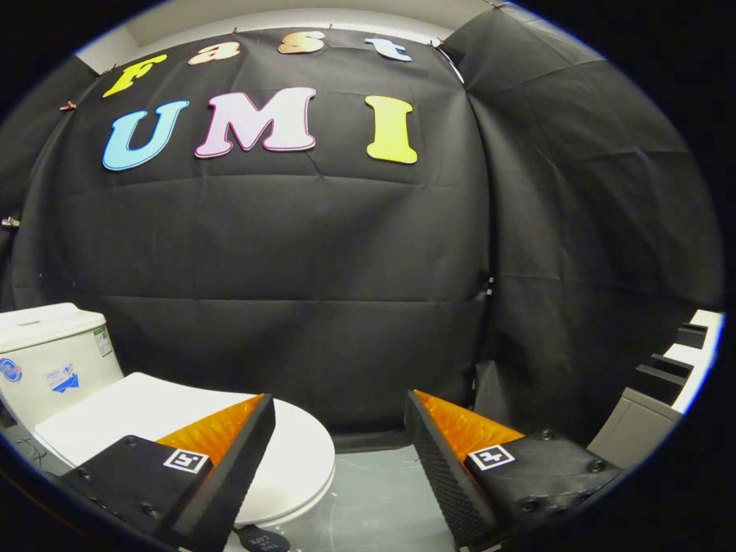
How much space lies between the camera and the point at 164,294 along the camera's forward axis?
566 millimetres

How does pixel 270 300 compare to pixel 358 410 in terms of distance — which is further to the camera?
pixel 358 410

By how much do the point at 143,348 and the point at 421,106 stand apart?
1280mm

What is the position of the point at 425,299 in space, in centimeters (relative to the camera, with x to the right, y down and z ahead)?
(17.0, 7.8, 76.6)

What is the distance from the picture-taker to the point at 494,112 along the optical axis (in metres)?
0.705

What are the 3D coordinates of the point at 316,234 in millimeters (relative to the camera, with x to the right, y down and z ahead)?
(-134, -127, 689)

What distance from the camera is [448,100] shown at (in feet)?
2.577

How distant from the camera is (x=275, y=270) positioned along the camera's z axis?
0.658 meters

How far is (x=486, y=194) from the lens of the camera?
800 mm

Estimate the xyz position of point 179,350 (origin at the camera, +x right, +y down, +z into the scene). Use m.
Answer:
(-0.512, 0.232, 0.574)

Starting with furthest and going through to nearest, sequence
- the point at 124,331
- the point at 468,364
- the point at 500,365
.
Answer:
the point at 468,364, the point at 500,365, the point at 124,331

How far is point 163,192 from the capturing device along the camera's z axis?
1.859 ft

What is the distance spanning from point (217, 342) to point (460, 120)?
1.148 meters

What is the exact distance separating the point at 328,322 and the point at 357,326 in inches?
3.13

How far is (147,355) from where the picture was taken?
539 mm

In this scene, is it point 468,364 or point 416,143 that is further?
point 468,364

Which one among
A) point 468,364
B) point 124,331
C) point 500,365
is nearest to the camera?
point 124,331

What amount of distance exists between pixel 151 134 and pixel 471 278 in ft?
3.914

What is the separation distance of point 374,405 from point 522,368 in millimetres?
472

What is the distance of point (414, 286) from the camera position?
2.479ft

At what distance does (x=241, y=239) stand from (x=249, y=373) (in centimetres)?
41.9

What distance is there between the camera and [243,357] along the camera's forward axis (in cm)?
62.8

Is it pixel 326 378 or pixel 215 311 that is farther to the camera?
pixel 326 378
